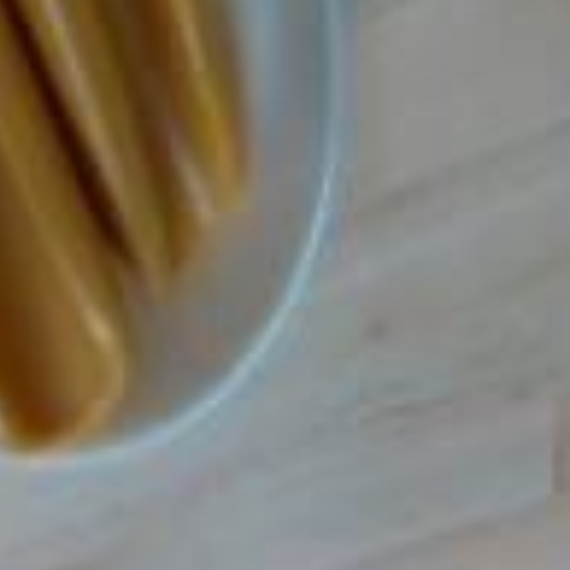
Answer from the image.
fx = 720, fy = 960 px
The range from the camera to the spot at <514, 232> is 208 mm.
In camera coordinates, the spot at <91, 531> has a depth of 240 mm.
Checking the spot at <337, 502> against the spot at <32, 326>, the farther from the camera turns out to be the spot at <337, 502>.
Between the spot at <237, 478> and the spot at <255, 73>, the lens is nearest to the spot at <255, 73>.
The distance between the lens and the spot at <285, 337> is 215 mm.
